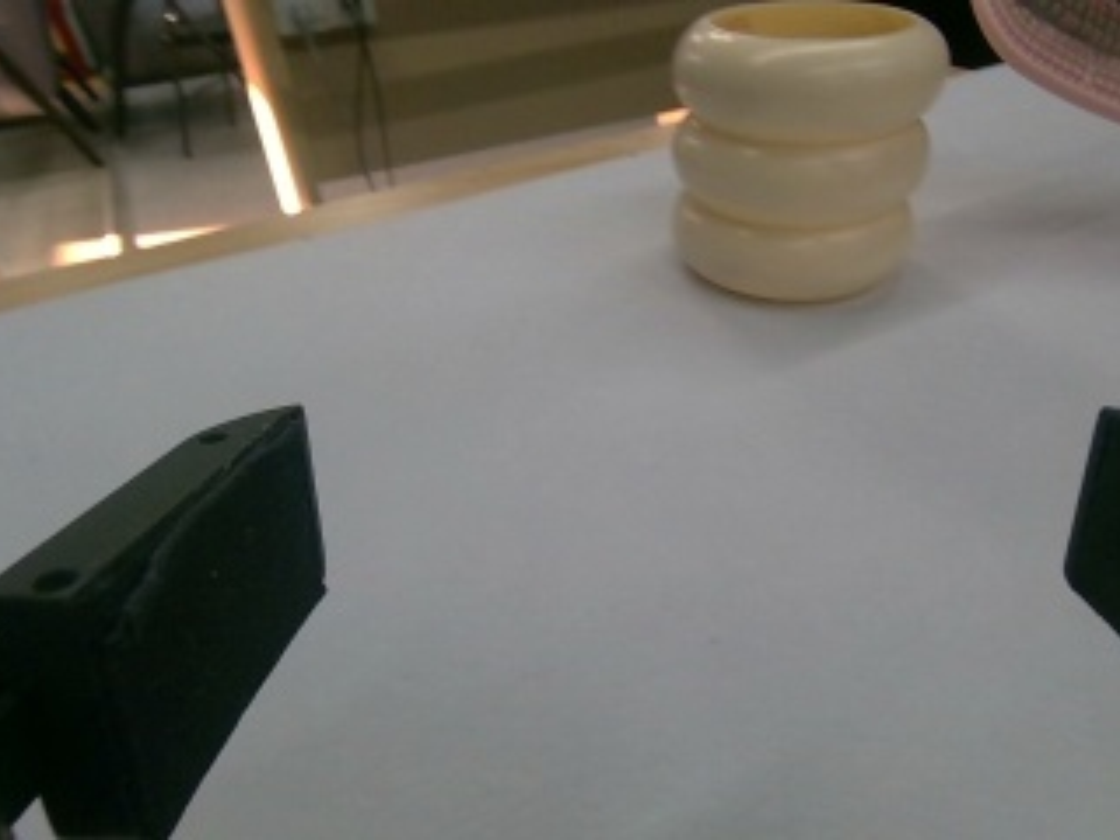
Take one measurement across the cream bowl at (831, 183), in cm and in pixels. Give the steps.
Physical size ~ 9.3 cm
Edge pixels: (680, 173), (922, 173)
Apparent size = 922 - 680 = 242 px
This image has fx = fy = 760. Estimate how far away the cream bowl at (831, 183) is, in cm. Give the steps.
Depth = focal length * physical size / apparent size = 760 * 9.3 / 242 = 29.2 cm
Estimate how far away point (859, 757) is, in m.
0.167
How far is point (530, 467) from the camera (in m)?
0.251
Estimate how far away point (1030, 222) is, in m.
0.376
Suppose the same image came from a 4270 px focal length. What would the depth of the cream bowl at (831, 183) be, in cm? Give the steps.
Depth = focal length * physical size / apparent size = 4270 * 9.3 / 242 = 164.1 cm
